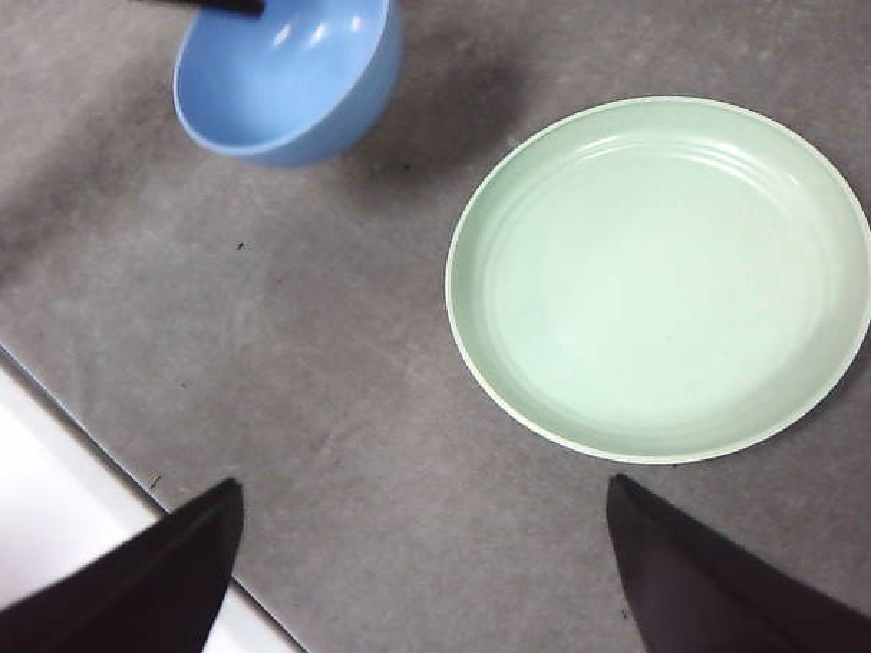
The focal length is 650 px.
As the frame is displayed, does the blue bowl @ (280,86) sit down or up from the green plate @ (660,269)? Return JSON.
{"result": "up"}
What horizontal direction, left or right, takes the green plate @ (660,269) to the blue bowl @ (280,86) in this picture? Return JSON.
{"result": "left"}
